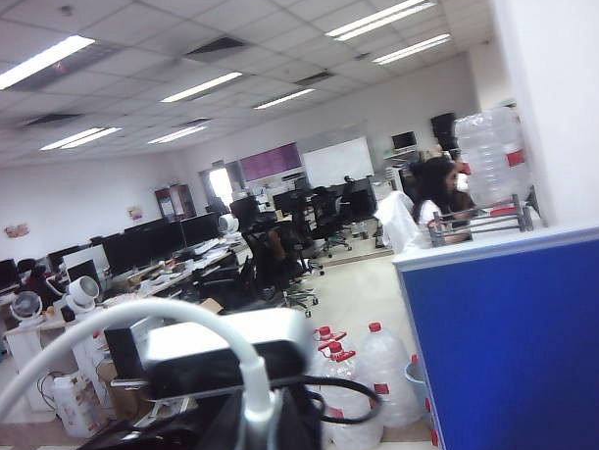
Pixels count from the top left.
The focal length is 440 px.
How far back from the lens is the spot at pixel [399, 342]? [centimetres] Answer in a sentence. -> Along the camera's viewing axis, the spot at pixel [399, 342] is 211.7 centimetres out.
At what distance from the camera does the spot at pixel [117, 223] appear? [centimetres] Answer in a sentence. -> From the lens, the spot at pixel [117, 223] is about 573.1 centimetres away.
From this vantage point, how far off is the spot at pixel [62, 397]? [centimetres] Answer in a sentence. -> The z-distance from the camera to the spot at pixel [62, 397] is 258.2 centimetres.
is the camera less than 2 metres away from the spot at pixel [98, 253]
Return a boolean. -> false
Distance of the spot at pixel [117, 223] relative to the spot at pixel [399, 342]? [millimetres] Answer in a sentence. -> The distance of the spot at pixel [399, 342] from the spot at pixel [117, 223] is about 4610 millimetres.
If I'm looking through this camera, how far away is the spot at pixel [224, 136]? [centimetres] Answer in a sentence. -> The camera is separated from the spot at pixel [224, 136] by 603.2 centimetres.
